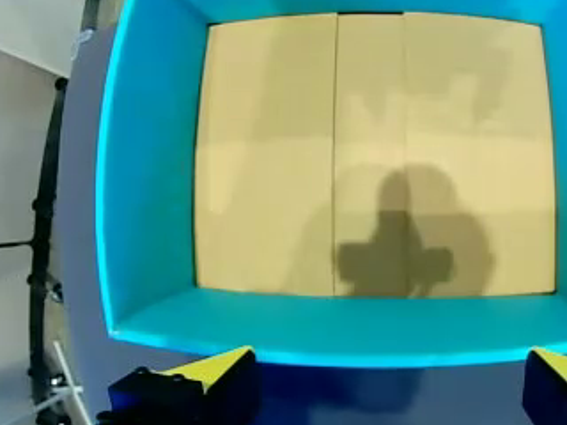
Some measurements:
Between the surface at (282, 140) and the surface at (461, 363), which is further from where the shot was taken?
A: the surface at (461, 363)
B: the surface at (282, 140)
B
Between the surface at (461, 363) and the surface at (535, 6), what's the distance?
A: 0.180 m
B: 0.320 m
B
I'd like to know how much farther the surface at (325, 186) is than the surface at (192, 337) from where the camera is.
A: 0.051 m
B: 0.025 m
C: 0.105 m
C
